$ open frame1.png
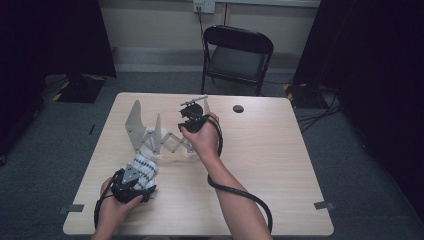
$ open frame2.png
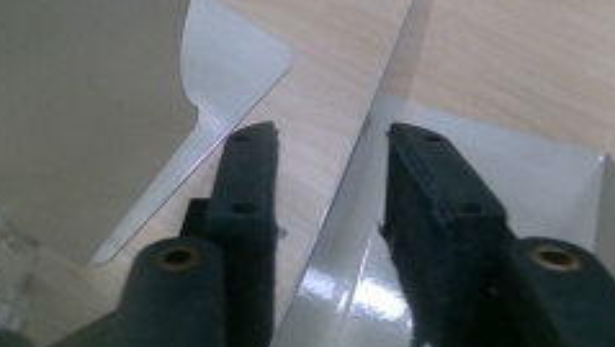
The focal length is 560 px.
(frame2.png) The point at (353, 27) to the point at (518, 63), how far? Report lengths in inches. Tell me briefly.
About 3.1 in, straight-line.
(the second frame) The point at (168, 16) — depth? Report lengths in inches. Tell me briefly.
The camera is 7.0 in from the point at (168, 16).
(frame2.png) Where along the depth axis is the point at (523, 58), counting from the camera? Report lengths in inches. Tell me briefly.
I'd estimate 10.4 in.
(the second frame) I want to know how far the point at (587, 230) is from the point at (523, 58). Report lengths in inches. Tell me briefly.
I'd say 3.3 in.
